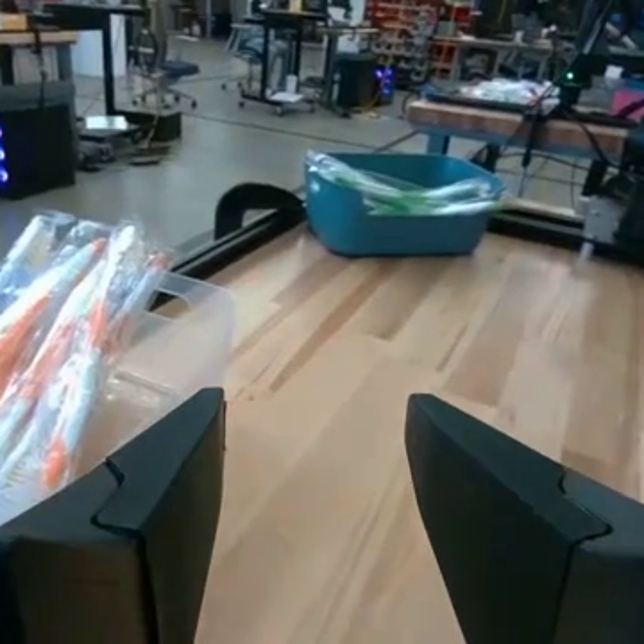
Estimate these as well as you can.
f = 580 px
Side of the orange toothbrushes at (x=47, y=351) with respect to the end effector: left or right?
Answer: left
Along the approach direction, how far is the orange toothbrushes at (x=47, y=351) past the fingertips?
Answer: 16.0 cm
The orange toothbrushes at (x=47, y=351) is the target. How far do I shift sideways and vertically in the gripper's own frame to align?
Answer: 11.6 cm left / 5.1 cm down
